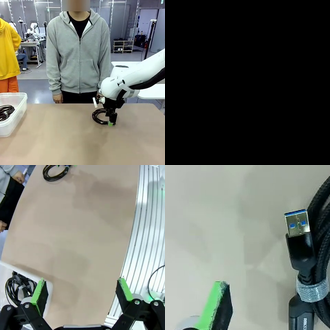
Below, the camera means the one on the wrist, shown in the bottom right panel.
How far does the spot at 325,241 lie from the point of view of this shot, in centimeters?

About 13.8 cm

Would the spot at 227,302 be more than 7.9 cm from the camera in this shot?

Yes

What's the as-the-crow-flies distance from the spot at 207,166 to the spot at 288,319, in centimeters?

About 11.0 cm

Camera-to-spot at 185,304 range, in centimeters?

About 19.2 cm

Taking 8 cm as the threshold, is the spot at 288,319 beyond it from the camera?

Yes

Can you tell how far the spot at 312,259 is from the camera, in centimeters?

About 13.8 cm

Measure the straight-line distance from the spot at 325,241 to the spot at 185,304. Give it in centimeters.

About 11.5 cm

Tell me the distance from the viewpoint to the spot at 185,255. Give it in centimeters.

About 17.5 cm

